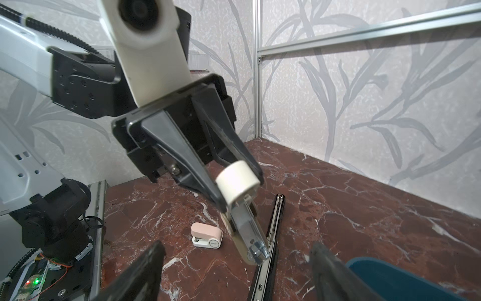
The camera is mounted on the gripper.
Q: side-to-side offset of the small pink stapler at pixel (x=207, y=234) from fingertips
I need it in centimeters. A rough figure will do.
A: left 5 cm
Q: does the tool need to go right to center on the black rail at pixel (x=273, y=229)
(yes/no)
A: yes
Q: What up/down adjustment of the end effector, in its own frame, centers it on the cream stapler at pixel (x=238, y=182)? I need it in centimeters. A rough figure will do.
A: up 3 cm
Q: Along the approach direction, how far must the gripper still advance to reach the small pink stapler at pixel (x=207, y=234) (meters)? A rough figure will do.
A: 0.18 m
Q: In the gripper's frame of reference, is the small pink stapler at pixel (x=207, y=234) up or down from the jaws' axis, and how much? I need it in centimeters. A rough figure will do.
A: down 21 cm
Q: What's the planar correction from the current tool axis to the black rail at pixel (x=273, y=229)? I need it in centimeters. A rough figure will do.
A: right 9 cm / down 21 cm
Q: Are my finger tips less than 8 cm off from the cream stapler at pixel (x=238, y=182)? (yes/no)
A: yes
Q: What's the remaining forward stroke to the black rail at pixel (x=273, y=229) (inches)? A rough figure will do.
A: 7 in
